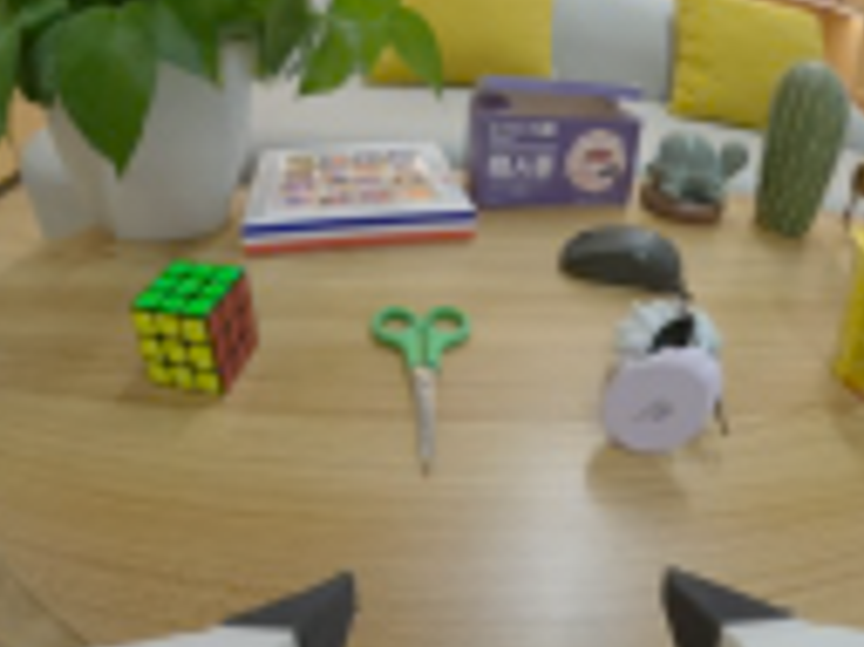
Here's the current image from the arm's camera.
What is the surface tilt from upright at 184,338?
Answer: 3 degrees
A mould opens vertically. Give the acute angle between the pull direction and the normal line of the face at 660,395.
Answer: 88 degrees
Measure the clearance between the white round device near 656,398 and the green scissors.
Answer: 0.084 m
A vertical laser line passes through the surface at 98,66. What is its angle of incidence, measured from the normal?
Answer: 85 degrees
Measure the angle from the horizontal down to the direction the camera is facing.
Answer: 34 degrees
